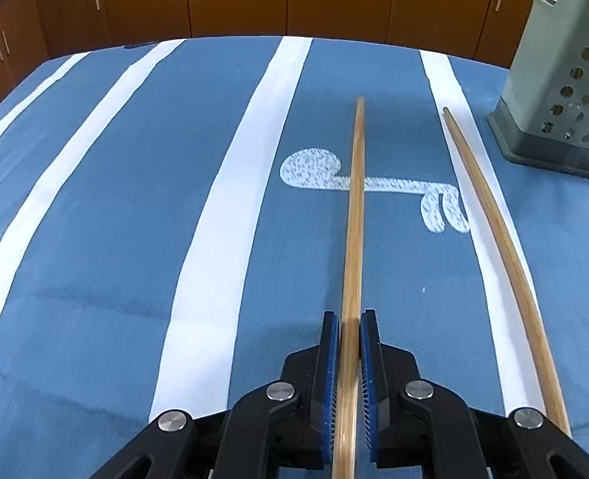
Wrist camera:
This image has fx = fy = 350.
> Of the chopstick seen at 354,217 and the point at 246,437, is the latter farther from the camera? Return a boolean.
false
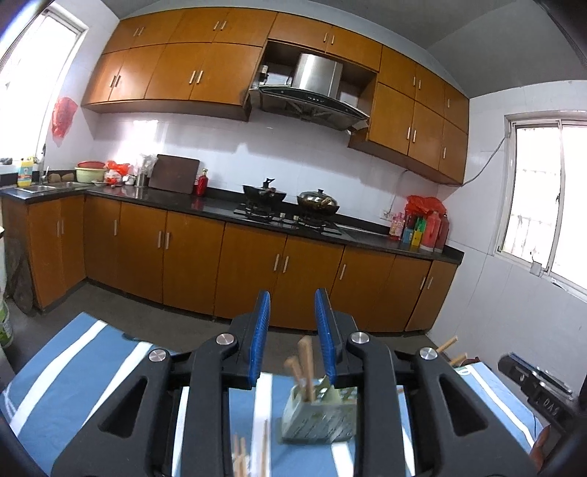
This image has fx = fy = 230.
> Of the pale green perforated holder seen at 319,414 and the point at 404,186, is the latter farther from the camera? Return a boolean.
true
